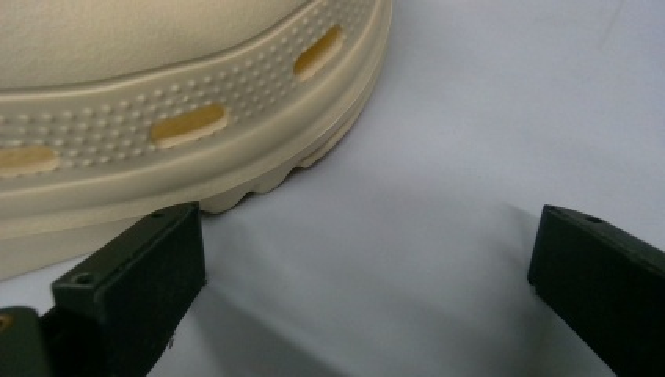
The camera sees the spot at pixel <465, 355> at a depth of 9.3 cm.
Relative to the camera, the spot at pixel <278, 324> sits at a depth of 9.8 cm.
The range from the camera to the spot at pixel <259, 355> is 9.5 cm.
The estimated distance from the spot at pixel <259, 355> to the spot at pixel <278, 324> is 0.9 cm.
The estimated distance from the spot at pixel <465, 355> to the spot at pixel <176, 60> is 10.2 cm.
